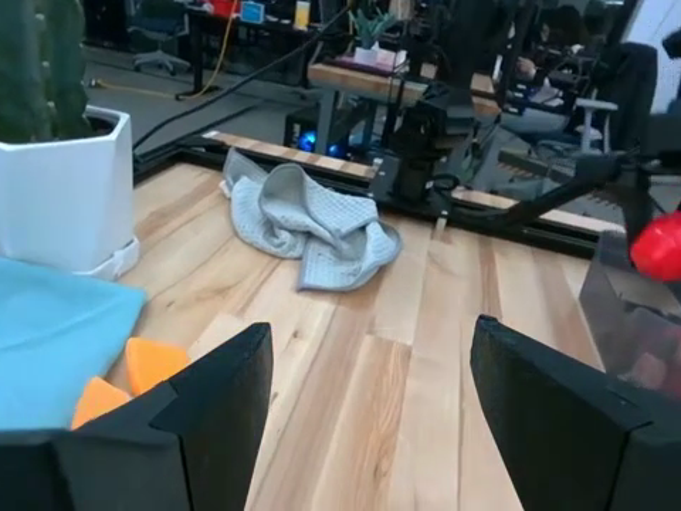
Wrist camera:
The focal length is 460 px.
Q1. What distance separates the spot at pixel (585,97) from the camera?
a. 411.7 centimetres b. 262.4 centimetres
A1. b. 262.4 centimetres

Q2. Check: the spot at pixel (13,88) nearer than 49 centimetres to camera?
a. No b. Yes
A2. b. Yes

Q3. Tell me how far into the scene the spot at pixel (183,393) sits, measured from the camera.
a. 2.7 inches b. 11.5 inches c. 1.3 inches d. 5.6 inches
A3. a. 2.7 inches

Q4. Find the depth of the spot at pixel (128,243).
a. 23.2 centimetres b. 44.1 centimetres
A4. b. 44.1 centimetres

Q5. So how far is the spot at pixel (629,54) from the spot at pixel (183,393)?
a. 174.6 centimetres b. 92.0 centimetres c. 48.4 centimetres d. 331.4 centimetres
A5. d. 331.4 centimetres

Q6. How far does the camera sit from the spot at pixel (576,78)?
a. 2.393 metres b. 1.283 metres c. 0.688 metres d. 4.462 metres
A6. a. 2.393 metres

